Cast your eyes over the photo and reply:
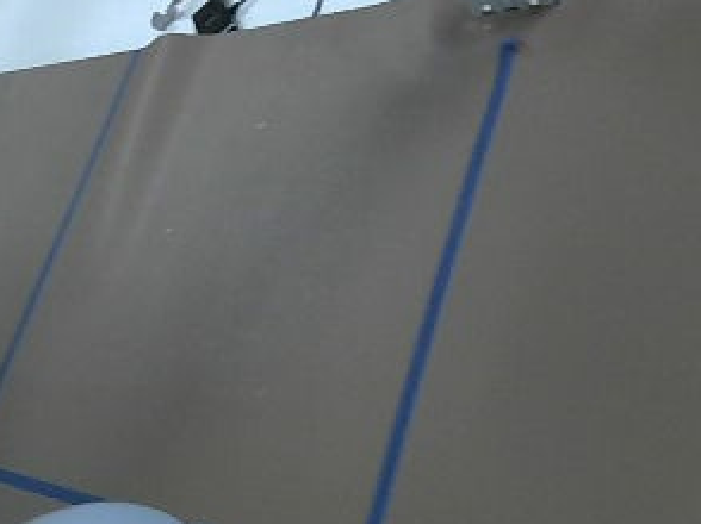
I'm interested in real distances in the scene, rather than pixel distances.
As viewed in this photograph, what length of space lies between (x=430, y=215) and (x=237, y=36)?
29.7cm

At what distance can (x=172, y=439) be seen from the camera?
724 mm

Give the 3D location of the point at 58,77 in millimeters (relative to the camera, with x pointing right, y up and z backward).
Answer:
(-283, 180, -1044)

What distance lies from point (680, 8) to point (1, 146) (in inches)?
26.10

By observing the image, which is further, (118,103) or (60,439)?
(118,103)

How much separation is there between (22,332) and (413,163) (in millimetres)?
373

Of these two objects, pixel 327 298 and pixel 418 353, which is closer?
pixel 418 353

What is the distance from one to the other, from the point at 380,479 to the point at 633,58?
0.278 m

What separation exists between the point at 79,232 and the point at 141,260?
9.9 cm

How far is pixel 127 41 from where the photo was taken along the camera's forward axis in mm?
1199

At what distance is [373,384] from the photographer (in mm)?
647

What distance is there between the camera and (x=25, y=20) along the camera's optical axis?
4.520 ft

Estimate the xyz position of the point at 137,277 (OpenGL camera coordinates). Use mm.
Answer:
(-162, -12, -827)

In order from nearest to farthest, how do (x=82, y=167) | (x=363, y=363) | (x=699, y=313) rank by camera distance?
(x=699, y=313)
(x=363, y=363)
(x=82, y=167)

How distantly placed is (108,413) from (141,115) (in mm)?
280

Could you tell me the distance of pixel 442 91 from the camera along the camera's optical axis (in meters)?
0.727

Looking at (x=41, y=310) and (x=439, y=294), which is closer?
(x=439, y=294)

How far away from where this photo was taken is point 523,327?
60.7cm

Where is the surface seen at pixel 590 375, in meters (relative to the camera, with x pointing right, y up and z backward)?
(0.119, -0.057, -0.572)

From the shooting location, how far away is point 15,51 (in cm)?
135.3

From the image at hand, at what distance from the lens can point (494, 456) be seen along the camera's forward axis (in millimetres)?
581

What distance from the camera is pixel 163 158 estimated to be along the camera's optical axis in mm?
878

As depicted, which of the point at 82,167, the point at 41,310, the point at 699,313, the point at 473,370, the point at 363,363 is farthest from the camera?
the point at 82,167
